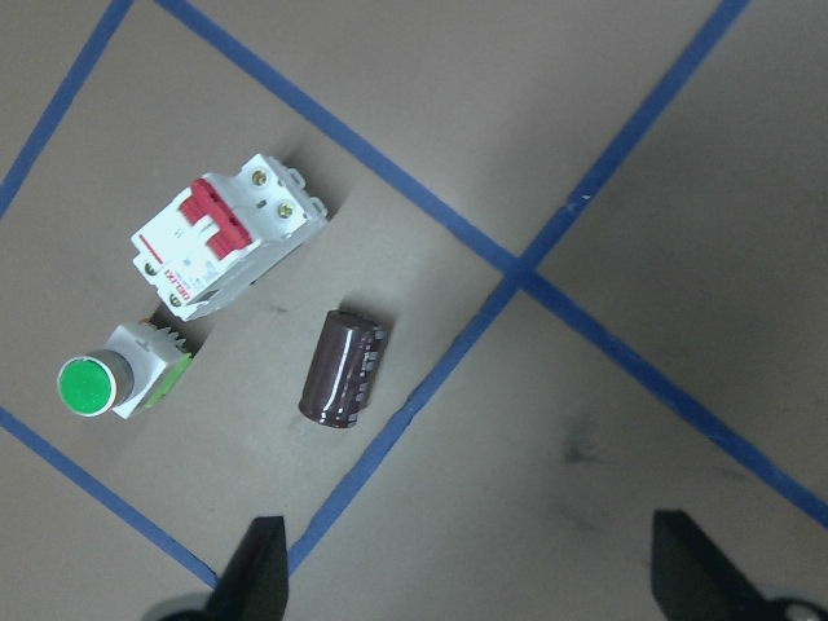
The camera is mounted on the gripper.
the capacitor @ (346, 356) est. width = 3.0 centimetres
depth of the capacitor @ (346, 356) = 27.8 centimetres
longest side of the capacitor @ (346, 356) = 5.5 centimetres
